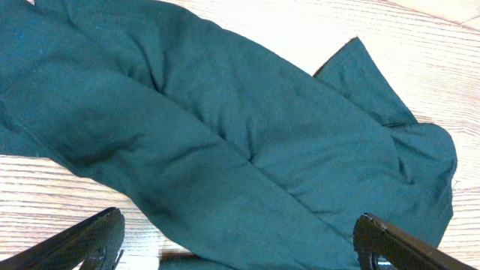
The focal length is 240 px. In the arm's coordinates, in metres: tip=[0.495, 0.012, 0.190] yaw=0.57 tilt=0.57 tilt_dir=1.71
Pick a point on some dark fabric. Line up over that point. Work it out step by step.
Dark fabric: pixel (253, 151)
Where the gripper would land: (197, 173)
Gap right in the image ≈ 0.069 m
Gap up in the image ≈ 0.026 m
Image right, in the arm's axes = (cos(yaw), sin(yaw)) = (cos(0.57), sin(0.57)) = (0.842, 0.540)
Image up, in the arm's axes = (-sin(yaw), cos(yaw)) = (-0.540, 0.842)
Move = gap right × image right + gap up × image up = 0.069 × (0.842, 0.540) + 0.026 × (-0.540, 0.842) = (0.044, 0.059) m
Target = tip + move = (0.495, 0.012) + (0.044, 0.059) = (0.539, 0.071) m
Length of the move = √(0.044² + 0.059²) = 0.074 m
Already lined up (within 0.02 m)? 0.074 ≥ 0.02, so no
